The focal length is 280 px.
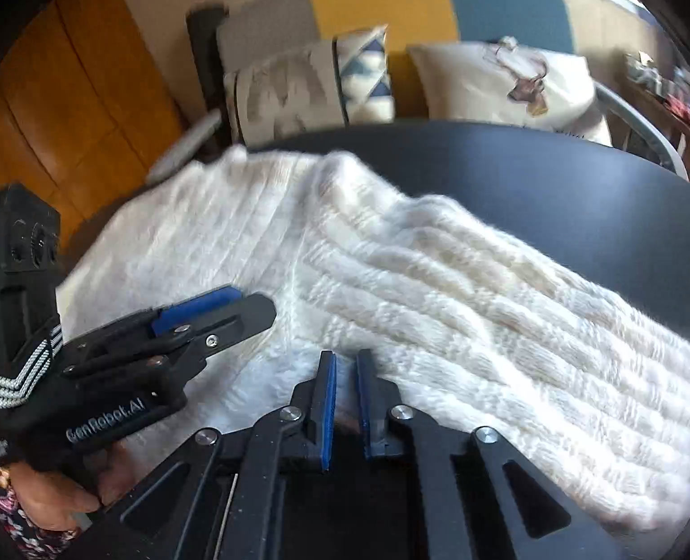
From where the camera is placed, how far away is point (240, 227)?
18.5 cm

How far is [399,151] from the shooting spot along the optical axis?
21.2 centimetres

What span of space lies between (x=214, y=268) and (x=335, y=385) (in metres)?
0.120

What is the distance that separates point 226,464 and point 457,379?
0.081m

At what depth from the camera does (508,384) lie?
0.275 feet

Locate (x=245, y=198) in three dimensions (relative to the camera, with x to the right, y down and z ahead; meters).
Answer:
(-0.076, -0.063, 0.198)

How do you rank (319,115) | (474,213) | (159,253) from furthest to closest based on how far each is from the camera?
(319,115)
(159,253)
(474,213)

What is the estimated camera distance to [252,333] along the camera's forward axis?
0.370ft

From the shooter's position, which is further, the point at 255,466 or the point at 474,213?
the point at 474,213

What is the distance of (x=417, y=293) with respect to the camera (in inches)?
4.51

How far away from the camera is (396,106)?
0.606 meters

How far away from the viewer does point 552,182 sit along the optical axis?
15.3 centimetres

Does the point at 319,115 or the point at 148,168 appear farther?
the point at 148,168

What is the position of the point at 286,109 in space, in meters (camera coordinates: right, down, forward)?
(-0.154, -0.455, 0.625)

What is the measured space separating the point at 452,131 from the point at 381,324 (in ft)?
0.692

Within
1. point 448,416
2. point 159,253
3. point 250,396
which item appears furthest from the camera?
point 159,253

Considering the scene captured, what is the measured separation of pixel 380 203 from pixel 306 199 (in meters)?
0.050

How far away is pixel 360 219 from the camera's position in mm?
153

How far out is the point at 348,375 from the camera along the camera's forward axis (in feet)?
0.345

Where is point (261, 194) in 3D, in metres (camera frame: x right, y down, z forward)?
(-0.063, -0.065, 0.195)

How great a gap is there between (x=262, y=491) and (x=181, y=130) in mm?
1575

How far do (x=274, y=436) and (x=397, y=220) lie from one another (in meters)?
0.122

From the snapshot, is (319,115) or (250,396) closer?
(250,396)
